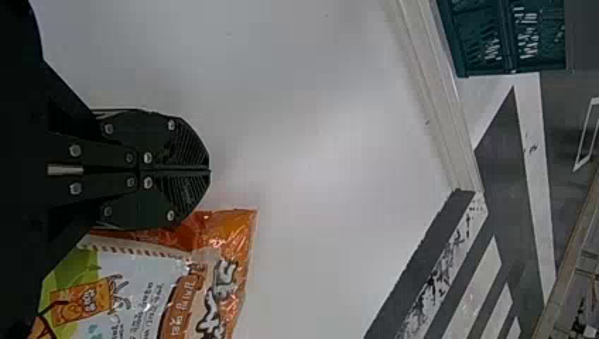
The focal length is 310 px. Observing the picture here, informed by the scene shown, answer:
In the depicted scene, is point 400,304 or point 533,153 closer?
point 400,304

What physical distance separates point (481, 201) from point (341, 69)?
2653 millimetres

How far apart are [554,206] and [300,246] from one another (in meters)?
5.222

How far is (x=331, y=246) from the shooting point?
333 mm

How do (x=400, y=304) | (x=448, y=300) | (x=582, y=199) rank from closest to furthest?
(x=400, y=304) < (x=448, y=300) < (x=582, y=199)

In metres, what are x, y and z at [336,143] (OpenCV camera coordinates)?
(0.033, -0.025, 0.313)

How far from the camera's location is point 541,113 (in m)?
3.144

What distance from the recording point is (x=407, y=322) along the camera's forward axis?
207.4 cm

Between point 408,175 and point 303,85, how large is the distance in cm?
20.9

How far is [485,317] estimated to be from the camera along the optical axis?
3.124m

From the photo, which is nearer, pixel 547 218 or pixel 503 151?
pixel 503 151

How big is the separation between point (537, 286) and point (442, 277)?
3215mm

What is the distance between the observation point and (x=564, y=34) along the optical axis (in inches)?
13.02

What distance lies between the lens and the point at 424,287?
2139mm

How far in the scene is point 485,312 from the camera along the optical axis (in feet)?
10.171

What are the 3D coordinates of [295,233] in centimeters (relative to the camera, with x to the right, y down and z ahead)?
(-0.8, 6.4, 29.9)

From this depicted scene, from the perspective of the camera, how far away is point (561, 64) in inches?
13.99

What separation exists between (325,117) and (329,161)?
4.5cm

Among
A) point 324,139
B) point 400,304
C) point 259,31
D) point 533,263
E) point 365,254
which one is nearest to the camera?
point 259,31

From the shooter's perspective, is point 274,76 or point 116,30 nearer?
point 116,30

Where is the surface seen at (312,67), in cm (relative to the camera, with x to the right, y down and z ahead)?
(0.8, -9.2, 27.8)

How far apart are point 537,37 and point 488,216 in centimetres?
274.9

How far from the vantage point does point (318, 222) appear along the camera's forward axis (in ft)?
1.037
